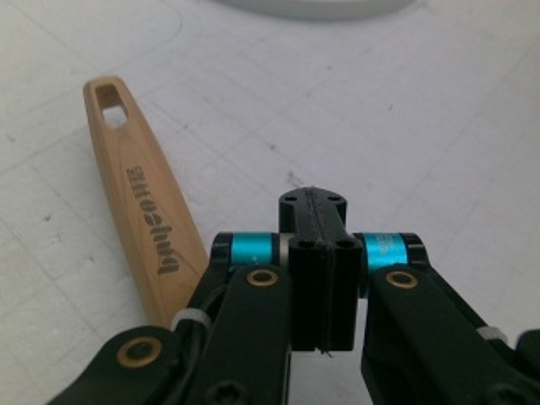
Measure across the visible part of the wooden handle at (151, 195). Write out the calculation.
Actual size ≈ 2.4 cm
Endpoints: (110, 210), (178, 186)
Size in pixels = √((178 - 110)² + (210 - 186)²) = 72 px
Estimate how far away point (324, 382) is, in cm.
11.3
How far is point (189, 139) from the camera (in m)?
0.17
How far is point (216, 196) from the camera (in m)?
0.15
